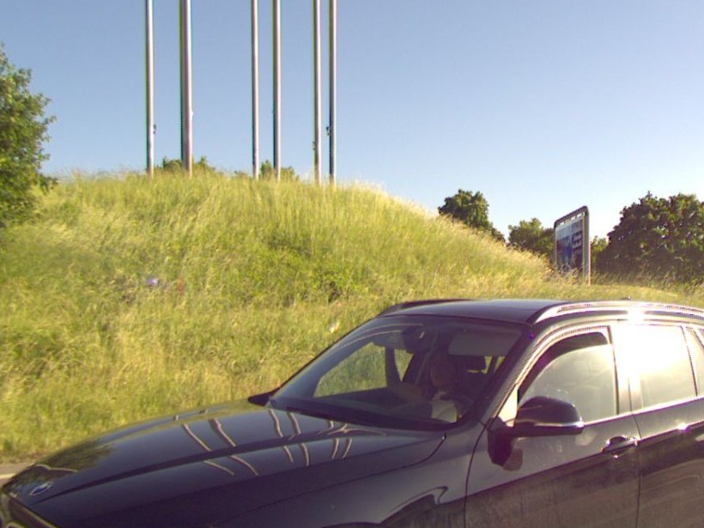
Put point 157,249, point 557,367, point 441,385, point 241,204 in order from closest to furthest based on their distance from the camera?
point 557,367 → point 441,385 → point 157,249 → point 241,204

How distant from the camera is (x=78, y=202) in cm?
2457

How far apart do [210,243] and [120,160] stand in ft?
33.0

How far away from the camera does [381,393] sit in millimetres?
4034

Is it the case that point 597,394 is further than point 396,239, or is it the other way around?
point 396,239

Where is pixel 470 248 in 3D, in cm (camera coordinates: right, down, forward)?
(421, -52, 3008)

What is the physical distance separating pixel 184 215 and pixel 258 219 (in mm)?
2240

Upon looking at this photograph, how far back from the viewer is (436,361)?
500 centimetres

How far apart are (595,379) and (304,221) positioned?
77.2ft

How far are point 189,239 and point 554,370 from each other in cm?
1953

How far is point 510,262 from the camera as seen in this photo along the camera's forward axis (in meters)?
30.2

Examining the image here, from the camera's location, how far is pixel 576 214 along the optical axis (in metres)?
58.6

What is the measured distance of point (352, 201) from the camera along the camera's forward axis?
30.6 meters

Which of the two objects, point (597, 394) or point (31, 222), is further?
point (31, 222)

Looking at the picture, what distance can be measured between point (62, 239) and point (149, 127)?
58.0 ft

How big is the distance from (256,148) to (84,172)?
11.7m

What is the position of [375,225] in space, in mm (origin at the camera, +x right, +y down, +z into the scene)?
(823, -1206, 28184)

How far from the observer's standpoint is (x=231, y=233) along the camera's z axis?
24.0 m

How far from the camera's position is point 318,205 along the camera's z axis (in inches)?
1125

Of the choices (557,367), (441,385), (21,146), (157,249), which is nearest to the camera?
(557,367)

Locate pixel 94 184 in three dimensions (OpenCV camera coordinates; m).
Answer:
(-8.56, -2.53, 29.41)

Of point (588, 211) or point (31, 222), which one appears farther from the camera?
point (588, 211)

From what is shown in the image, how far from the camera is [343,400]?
4.05 m
